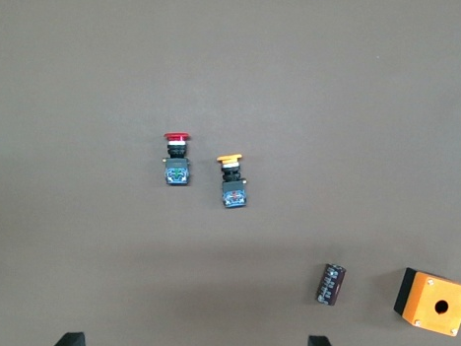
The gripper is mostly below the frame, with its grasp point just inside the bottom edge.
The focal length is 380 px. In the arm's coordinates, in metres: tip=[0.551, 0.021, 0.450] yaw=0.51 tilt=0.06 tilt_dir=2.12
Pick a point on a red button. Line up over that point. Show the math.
Red button: pixel (175, 159)
Going straight down, the gripper lands at: (216, 228)
Error right in the image ~ -0.061 m
Error up in the image ~ 0.111 m
Image right, in the arm's axes = (cos(yaw), sin(yaw)) = (cos(0.51), sin(0.51)) = (0.873, 0.488)
Image up, in the arm's axes = (-sin(yaw), cos(yaw)) = (-0.488, 0.873)
Move = error right * image right + error up * image up = -0.061 * (0.873, 0.488) + 0.111 * (-0.488, 0.873) = (-0.107, 0.067) m
Goal = tip + move = (0.551, 0.021) + (-0.107, 0.067) = (0.444, 0.088) m
Distance to move = sqrt((-0.107)**2 + 0.067**2) = 0.126 m
Already lined up (within 0.02 m)? 0.126 >= 0.02, so no
